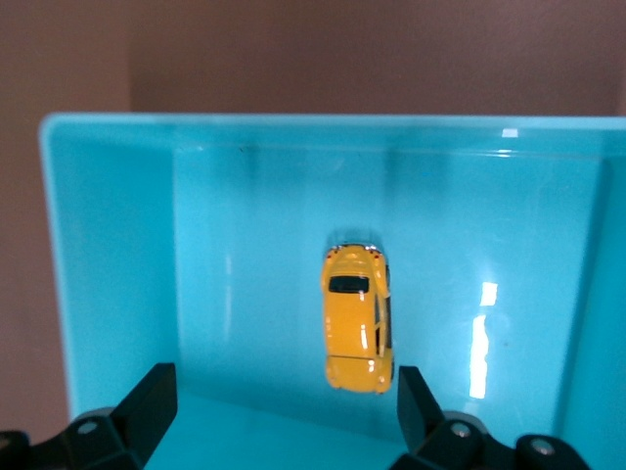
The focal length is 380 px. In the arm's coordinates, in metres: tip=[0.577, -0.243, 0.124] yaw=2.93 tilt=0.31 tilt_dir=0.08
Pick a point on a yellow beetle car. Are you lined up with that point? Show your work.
Yellow beetle car: pixel (355, 271)
Spot straight below the gripper: (337, 302)
Gap right in the image ≈ 0.011 m
Gap up in the image ≈ 0.019 m
Image right, in the arm's axes = (cos(yaw), sin(yaw)) = (cos(2.93), sin(2.93)) = (-0.978, 0.210)
Image up, in the arm's axes = (-sin(yaw), cos(yaw)) = (-0.210, -0.978)
Move = gap right · image right + gap up · image up = 0.011 · (-0.978, 0.210) + 0.019 · (-0.210, -0.978) = (-0.015, -0.016) m
New position = tip + move = (0.577, -0.243) + (-0.015, -0.016) = (0.562, -0.259) m
Distance to move = √((-0.015)² + (-0.016)²) = 0.022 m
Lined up (within 0.02 m)? 0.022 ≥ 0.02, so no
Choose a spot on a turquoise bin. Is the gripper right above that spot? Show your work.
Turquoise bin: pixel (194, 224)
Spot straight below the gripper: (337, 302)
Gap right in the image ≈ -0.125 m
Gap up in the image ≈ 0.041 m
Image right, in the arm's axes = (cos(yaw), sin(yaw)) = (cos(2.93), sin(2.93)) = (-0.978, 0.210)
Image up, in the arm's axes = (-sin(yaw), cos(yaw)) = (-0.210, -0.978)
Move = gap right · image right + gap up · image up = -0.125 · (-0.978, 0.210) + 0.041 · (-0.210, -0.978) = (0.114, -0.066) m
New position = tip + move = (0.577, -0.243) + (0.114, -0.066) = (0.691, -0.309) m
Distance to move = √(0.114² + (-0.066)²) = 0.132 m
Lined up (within 0.02 m)? 0.132 ≥ 0.02, so no
